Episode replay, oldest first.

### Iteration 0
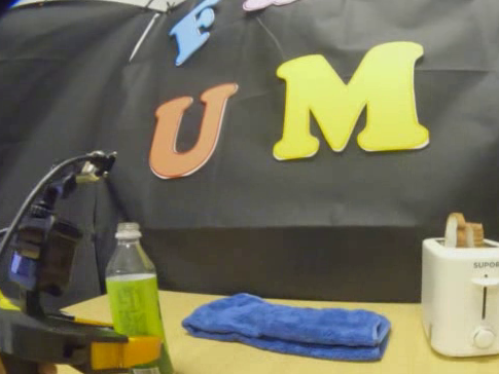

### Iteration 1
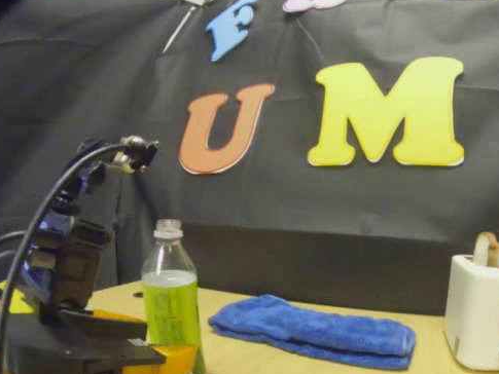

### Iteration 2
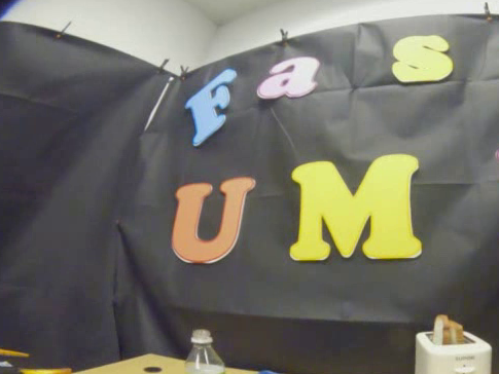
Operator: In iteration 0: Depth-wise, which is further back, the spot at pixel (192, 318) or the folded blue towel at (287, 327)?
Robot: the spot at pixel (192, 318)
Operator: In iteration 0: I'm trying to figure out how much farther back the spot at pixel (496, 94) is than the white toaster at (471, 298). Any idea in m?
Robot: approximately 0.189 metres
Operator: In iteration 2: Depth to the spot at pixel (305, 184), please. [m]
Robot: approximately 0.933 metres
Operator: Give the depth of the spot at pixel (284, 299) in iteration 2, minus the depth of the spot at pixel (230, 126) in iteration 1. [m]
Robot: -0.129 metres
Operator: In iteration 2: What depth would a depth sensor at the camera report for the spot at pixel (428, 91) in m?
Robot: approximately 0.851 metres
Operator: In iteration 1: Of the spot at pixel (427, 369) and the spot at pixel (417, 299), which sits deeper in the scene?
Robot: the spot at pixel (417, 299)
